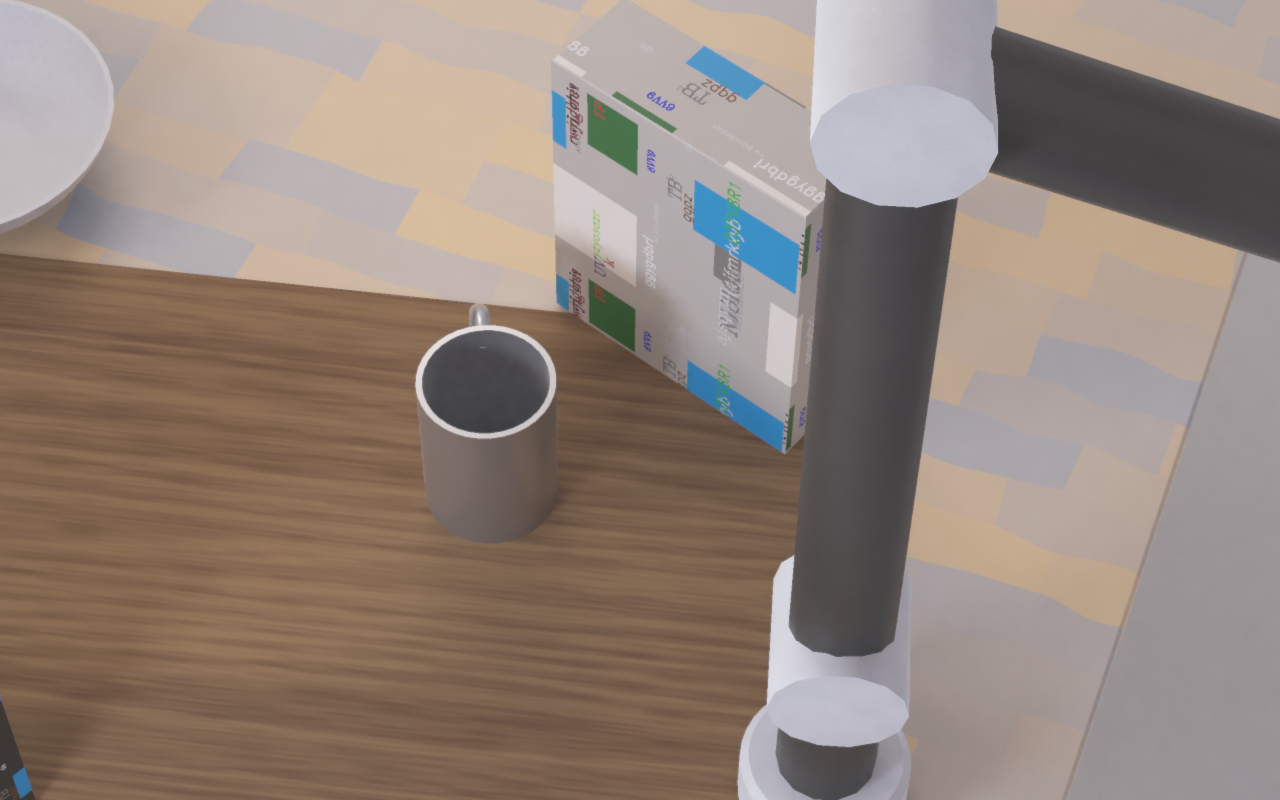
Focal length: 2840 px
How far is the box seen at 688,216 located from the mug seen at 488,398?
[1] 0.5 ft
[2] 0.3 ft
1

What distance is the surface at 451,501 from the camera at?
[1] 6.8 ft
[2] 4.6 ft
2

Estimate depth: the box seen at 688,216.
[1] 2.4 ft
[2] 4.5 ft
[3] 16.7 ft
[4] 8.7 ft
2

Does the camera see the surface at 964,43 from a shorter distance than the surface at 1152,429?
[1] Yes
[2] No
1

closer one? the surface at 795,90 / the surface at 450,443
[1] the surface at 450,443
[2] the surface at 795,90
1

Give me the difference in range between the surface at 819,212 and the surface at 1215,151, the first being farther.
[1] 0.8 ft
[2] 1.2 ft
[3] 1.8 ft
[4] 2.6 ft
2

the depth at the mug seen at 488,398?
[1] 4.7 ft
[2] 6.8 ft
1

